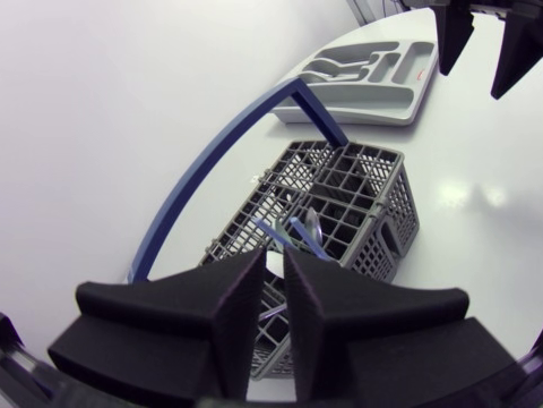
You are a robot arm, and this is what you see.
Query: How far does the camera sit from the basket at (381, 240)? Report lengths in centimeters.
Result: 20.6 cm, roughly.
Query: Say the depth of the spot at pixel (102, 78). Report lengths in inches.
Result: The camera is 19.7 in from the spot at pixel (102, 78).
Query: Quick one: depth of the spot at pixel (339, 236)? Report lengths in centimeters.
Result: The camera is 19.8 cm from the spot at pixel (339, 236).
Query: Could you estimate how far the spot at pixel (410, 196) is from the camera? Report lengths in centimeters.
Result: 22.5 cm or so.
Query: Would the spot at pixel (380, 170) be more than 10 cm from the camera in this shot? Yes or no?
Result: Yes.
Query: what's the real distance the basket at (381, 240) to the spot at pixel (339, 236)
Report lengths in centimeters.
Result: Close to 4.2 cm.
